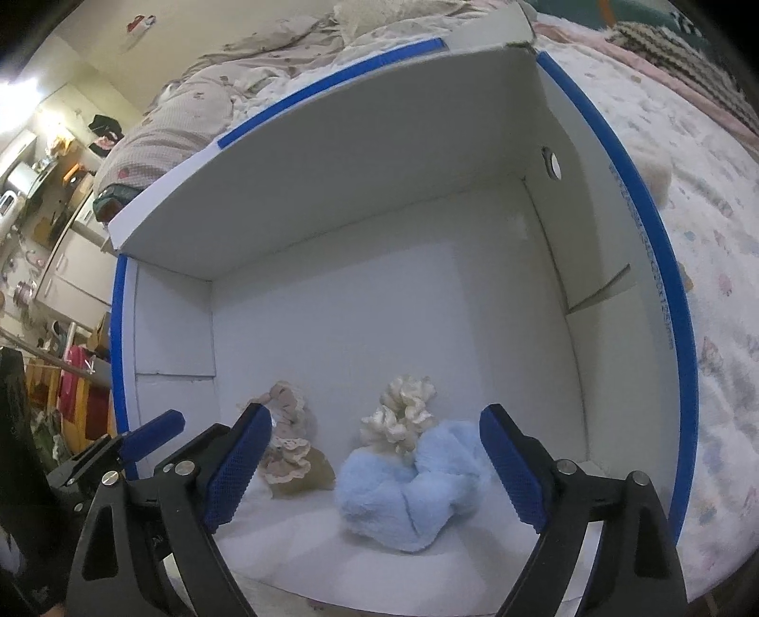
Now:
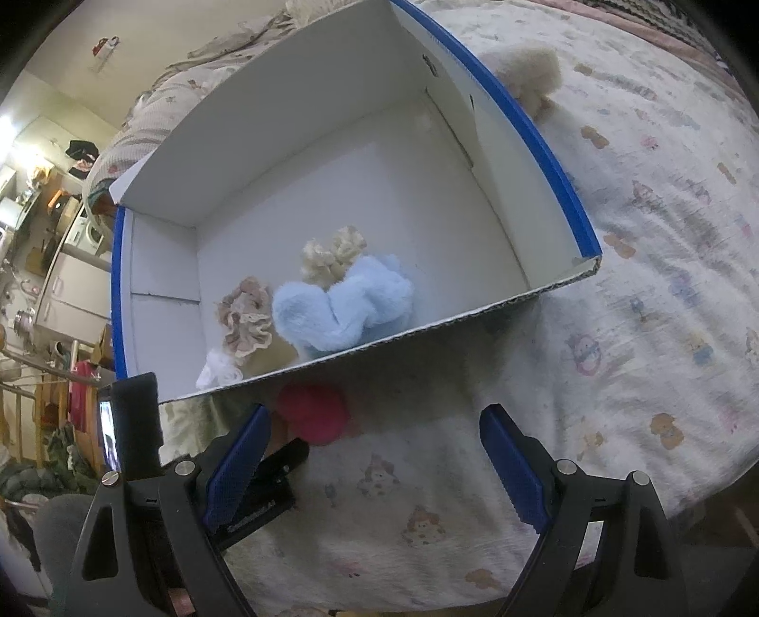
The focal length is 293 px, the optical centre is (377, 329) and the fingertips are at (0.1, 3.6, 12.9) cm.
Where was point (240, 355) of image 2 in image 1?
[272, 479]
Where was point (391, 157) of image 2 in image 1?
[474, 269]
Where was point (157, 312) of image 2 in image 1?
[166, 392]
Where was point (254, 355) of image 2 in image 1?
[288, 480]
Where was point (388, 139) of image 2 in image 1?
[472, 240]
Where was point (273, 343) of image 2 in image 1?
[311, 471]
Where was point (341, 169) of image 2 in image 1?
[409, 267]
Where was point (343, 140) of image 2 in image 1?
[413, 223]
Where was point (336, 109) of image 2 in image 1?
[413, 181]
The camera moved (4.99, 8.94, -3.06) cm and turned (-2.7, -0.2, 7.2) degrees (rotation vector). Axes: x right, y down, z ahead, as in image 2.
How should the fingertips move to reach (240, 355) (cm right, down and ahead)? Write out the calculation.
Same point in image 1: (272, 479)
Lens distortion: too large to triangulate
Depth by eye ≈ 22.2 cm
Right of the camera ≈ -11.3 cm
Down from the camera ≈ 2.2 cm
From the fingertips = (right, down, depth) − fingertips = (-11.3, 2.2, 22.2) − (0.1, 3.6, 12.9) = (-11.4, -1.4, 9.3) cm
Between the fingers? no
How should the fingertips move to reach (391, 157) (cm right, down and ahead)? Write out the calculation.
Same point in image 1: (474, 269)
Lens distortion: too large to triangulate
Depth by eye ≈ 22.0 cm
Right of the camera ≈ 1.2 cm
Down from the camera ≈ -14.7 cm
From the fingertips = (right, down, depth) − fingertips = (1.2, -14.7, 22.0) − (0.1, 3.6, 12.9) = (1.1, -18.3, 9.1) cm
Between the fingers? no
